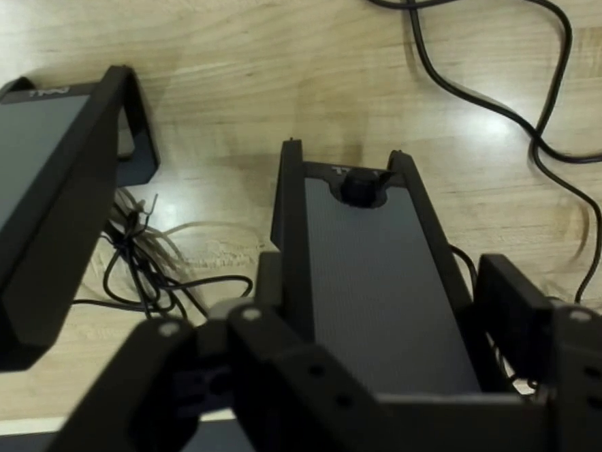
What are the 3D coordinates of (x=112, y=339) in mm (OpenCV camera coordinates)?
(-138, 83, 364)

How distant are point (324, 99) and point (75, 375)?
0.930 feet

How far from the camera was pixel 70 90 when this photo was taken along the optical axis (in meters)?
0.236

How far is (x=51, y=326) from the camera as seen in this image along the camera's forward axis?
0.567ft

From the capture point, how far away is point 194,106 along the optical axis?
0.905ft

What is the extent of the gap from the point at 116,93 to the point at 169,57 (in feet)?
0.132

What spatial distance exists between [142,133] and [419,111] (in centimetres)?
15.6

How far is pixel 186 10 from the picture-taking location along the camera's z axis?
251mm

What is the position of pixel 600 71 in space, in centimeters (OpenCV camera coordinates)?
(16.1, -8.3, 27.2)

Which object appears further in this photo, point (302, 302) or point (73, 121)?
point (73, 121)

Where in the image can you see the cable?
(536, 146)

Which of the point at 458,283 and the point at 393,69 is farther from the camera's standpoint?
the point at 393,69

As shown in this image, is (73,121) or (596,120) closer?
(73,121)

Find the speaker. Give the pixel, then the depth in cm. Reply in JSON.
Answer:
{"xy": [377, 253], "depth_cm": 17.4}

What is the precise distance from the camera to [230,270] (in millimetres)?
335

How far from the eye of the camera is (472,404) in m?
0.094

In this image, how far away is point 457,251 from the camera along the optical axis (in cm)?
33.0

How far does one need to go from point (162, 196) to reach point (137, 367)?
0.217 m

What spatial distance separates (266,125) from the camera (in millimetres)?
283
